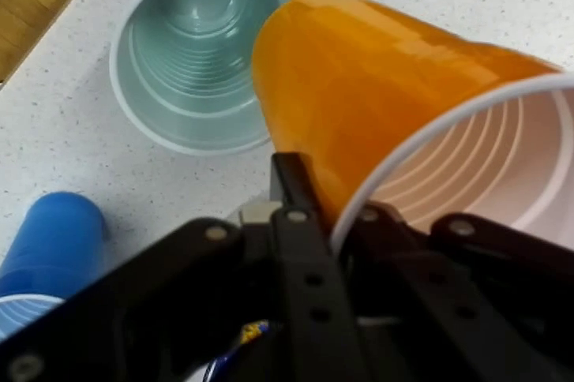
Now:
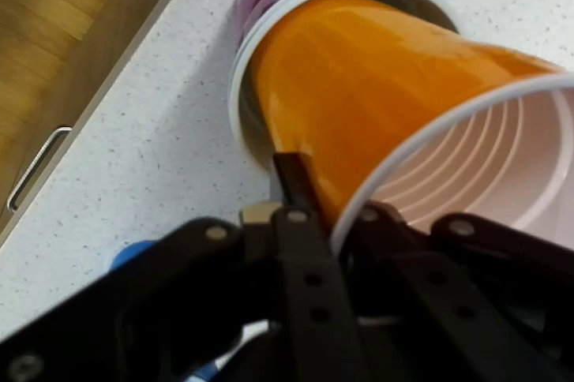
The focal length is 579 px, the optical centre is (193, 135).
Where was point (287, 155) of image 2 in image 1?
on the gripper
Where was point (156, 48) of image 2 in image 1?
[80, 13]
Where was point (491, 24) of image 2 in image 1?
hidden
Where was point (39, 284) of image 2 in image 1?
out of view
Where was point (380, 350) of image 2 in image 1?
on the gripper
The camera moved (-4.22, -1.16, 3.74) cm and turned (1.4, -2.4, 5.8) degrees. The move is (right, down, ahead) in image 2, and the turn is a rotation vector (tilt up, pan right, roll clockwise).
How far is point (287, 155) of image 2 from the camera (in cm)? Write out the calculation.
Match in image 1: it moves with the camera, so can't triangulate
Depth by eye ≈ 16.3 cm
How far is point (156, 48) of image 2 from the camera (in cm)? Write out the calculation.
Match in image 1: (80, 13)
Lens distortion: small
Corrected for the turn = (80, 13) rotated by (-1.4, 2.4, -5.8) degrees = (95, 39)
Parallax in x = 95 − 156 = -61 px
Pixels from centre = 95 − 193 = -98 px
Depth = (focal length × move right − pixels from centre × move ahead) ÷ parallax = (579 × (-4.22) − (-98) × 3.74) ÷ (-61) = (-2443.38 − (-366.52)) ÷ (-61) = -2076.86 ÷ (-61) = 34.0 cm
